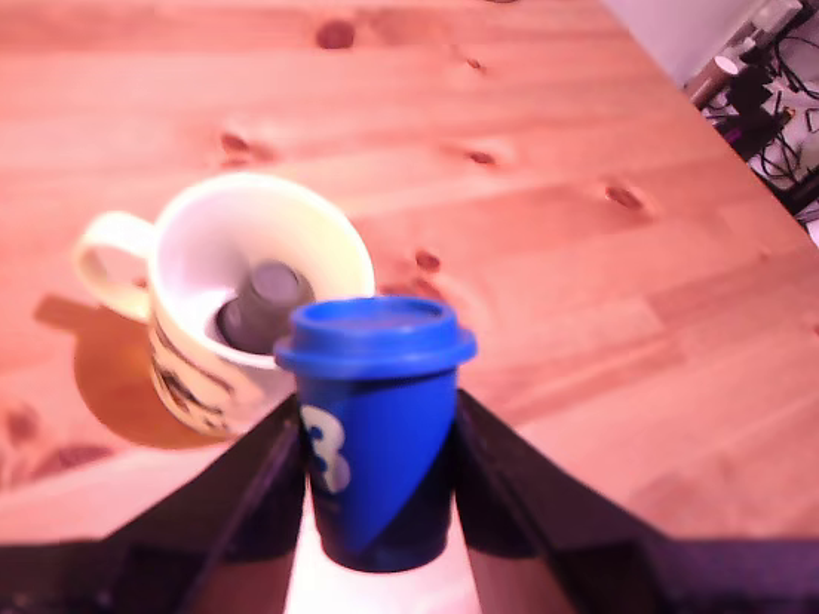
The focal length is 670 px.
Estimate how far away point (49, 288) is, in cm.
30.0
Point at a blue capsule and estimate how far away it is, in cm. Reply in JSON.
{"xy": [377, 436], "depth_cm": 10.6}
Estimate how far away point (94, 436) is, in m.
0.270
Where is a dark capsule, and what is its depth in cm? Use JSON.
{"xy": [264, 304], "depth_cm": 27.2}
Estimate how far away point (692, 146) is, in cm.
53.8
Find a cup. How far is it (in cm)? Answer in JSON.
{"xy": [229, 289], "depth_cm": 31.0}
